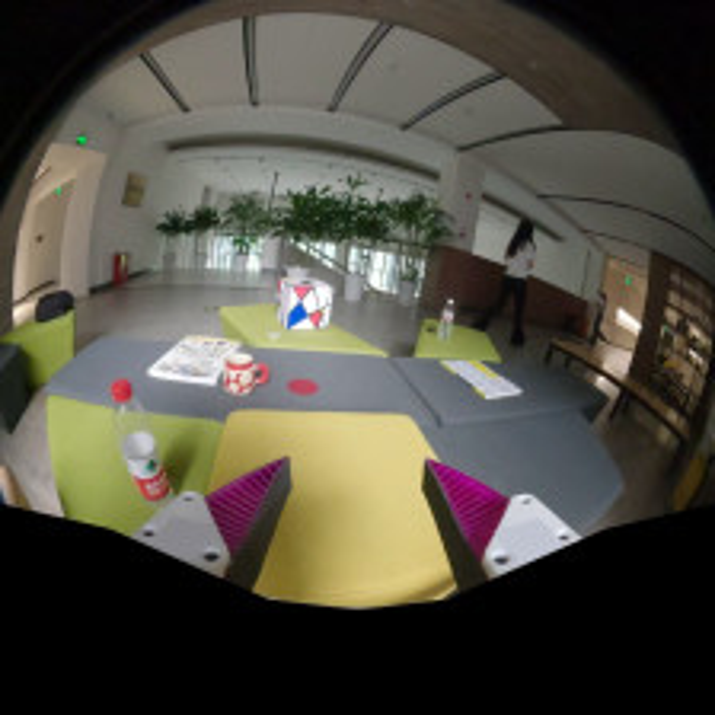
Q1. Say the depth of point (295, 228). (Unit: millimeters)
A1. about 3580 mm

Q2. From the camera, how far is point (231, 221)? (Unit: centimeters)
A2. about 529 cm

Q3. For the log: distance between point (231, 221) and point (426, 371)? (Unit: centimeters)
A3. about 609 cm

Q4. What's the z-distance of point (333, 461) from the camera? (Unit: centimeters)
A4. about 49 cm

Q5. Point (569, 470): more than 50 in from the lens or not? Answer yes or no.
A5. no

